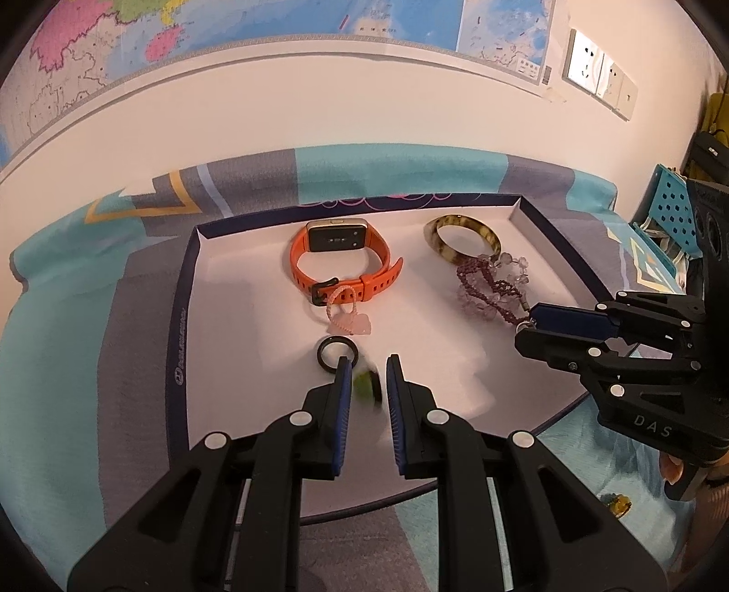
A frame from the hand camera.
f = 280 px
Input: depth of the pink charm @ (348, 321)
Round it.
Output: 16 cm
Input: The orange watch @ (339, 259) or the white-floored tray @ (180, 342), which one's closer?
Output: the white-floored tray
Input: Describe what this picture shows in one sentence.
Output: Black gripper jaws reach over a dark-rimmed, white-floored tray holding a few wearable accessories, set on a patterned cloth with a map on the wall behind.
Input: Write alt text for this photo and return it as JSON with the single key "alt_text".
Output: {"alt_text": "Gripper jaws above a white-floored tray of small accessories on a teal and grey cloth"}
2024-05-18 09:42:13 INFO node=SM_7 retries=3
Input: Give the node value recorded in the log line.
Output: The node value is SM_7.
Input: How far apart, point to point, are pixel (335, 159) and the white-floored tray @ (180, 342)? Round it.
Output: 20 cm
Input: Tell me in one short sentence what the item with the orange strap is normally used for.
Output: It is normally worn on the wrist to tell the time.
